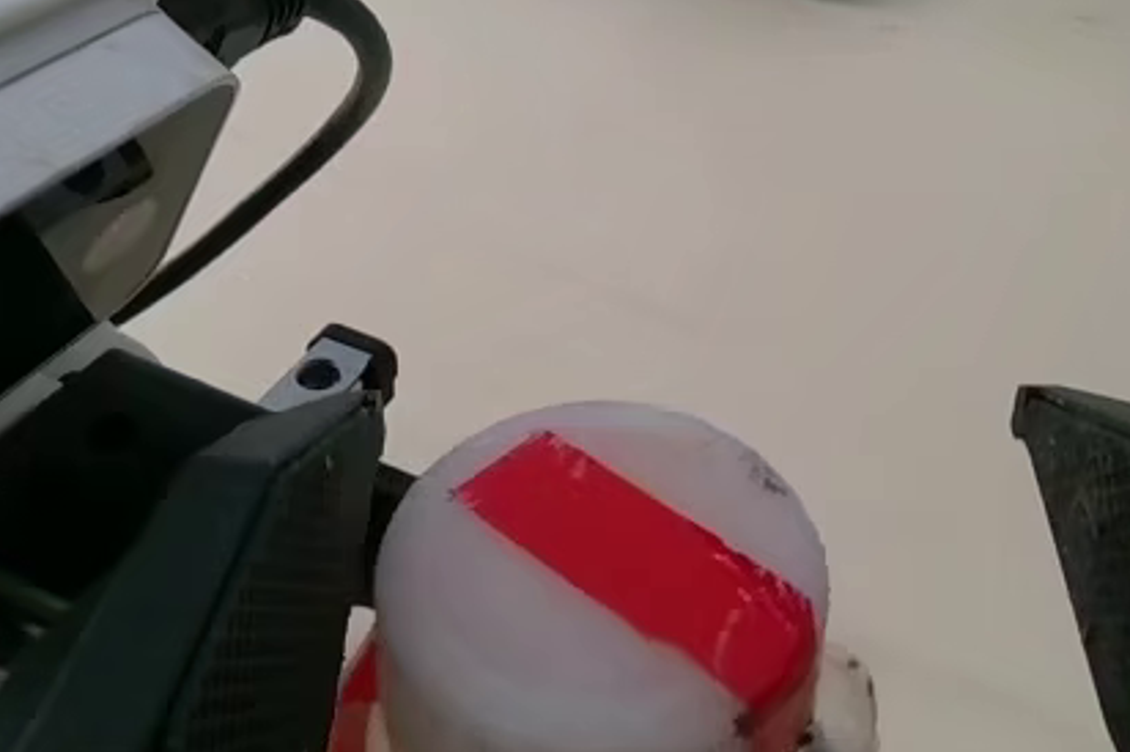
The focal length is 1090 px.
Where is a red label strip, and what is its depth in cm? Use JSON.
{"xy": [560, 503], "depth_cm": 9.7}
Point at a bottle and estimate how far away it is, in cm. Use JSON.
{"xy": [602, 734], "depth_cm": 8.6}
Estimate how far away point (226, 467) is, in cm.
7.6
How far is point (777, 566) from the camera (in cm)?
9.4
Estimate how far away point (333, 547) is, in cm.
8.2
